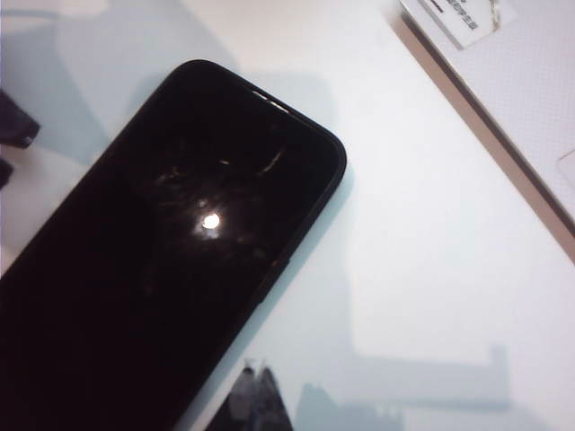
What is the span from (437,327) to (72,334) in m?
0.13

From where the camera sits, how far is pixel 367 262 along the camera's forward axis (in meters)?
0.15

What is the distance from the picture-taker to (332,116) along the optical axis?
16.7 cm

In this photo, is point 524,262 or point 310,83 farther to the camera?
point 310,83

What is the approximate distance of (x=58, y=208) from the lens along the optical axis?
0.496ft

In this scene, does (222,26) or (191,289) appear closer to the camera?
(191,289)

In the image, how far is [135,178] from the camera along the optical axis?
0.15m

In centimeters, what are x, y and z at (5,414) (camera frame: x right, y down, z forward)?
(-9.4, 6.6, 13.3)

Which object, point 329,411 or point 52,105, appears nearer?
point 329,411

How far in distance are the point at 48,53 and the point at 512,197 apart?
20.2 centimetres

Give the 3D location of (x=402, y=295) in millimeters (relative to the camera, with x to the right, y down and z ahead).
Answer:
(40, 30, 148)

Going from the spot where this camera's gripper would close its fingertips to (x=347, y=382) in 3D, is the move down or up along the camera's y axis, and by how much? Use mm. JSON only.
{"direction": "down", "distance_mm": 21}

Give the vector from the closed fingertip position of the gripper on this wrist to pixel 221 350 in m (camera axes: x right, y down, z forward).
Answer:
(-0.015, 0.008, 0.040)

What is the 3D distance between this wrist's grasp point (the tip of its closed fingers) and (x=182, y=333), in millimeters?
50

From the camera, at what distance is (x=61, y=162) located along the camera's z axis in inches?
6.53

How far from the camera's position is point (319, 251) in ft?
0.50

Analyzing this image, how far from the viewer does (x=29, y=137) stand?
0.15 m

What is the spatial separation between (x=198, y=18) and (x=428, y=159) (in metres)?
0.12

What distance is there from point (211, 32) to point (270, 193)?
83 mm

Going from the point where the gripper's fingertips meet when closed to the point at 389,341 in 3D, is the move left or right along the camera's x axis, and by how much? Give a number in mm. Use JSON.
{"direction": "right", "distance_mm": 43}

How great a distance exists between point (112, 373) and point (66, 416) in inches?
0.75

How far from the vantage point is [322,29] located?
17.8 centimetres

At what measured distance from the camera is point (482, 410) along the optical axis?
13.7cm

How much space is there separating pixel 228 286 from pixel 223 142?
0.179 feet

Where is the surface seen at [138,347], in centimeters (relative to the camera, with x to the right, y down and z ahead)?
(-5.1, 4.4, 13.7)
